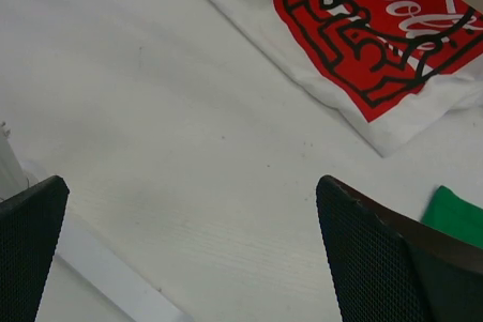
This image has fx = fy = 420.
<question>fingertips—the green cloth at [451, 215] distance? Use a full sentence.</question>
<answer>The gap between the jaw tips and the green cloth is about 0.397 meters.</answer>
